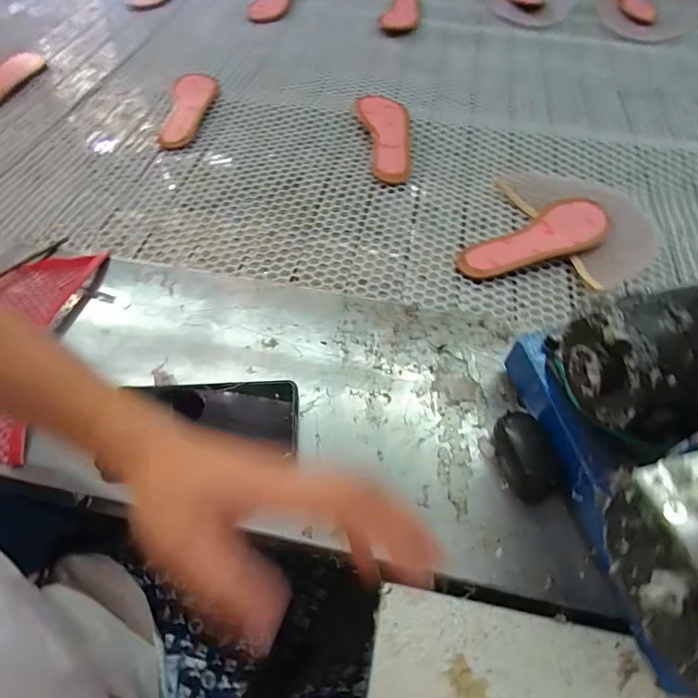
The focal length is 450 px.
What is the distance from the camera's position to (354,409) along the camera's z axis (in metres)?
0.41

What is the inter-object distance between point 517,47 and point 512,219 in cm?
49.6

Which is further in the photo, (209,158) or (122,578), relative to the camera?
(209,158)

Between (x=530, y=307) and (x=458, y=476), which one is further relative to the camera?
(x=530, y=307)

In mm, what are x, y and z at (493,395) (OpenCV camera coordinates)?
(135, 43, 417)

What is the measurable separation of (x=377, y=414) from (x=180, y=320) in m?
0.22

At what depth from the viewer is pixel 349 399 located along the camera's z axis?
16.33 inches

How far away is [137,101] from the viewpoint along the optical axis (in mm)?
730

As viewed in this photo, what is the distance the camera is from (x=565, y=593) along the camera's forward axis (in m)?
0.33

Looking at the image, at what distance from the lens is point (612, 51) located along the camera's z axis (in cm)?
84.3

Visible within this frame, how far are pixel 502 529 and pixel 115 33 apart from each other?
3.788 ft

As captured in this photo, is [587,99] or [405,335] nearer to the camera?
[405,335]

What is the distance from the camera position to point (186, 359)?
43.2 centimetres

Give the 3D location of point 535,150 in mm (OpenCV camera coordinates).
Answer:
(280, -297, 671)

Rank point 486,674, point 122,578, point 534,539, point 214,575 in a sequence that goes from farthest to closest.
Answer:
point 122,578 → point 534,539 → point 486,674 → point 214,575

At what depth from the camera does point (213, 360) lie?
1.433 feet

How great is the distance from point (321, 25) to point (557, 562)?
1.05 meters

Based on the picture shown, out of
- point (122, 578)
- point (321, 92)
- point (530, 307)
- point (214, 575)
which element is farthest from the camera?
point (321, 92)

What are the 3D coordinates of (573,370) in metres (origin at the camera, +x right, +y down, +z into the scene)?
(0.157, 0.015, 0.314)

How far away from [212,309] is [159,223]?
7.75 inches

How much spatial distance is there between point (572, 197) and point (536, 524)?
456mm

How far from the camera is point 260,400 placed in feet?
1.30

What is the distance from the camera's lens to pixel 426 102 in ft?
2.51
